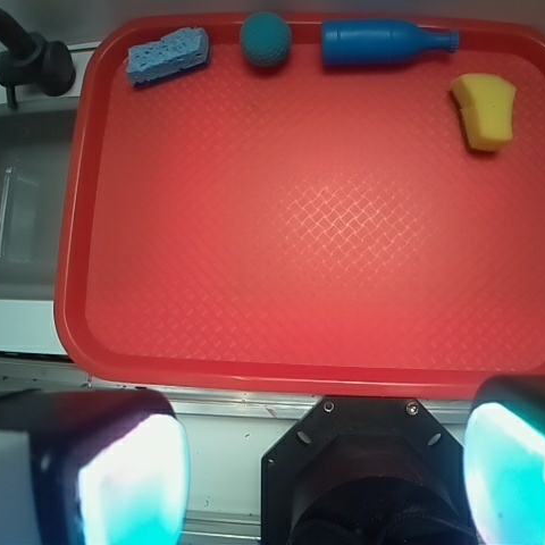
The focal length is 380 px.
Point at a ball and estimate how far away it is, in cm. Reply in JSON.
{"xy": [265, 31], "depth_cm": 28.8}
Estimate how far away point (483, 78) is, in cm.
27.6
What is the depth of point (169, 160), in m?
0.304
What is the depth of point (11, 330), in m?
0.298
